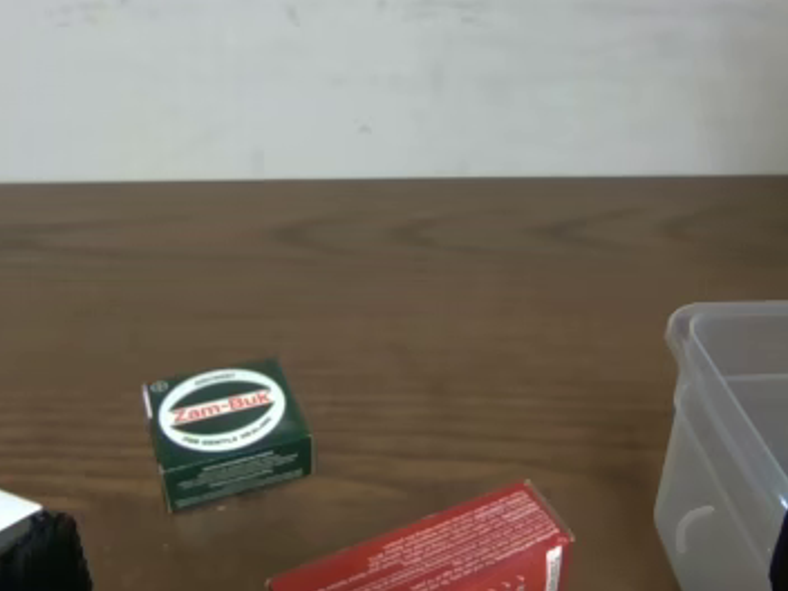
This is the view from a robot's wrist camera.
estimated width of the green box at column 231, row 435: 0.063 metres
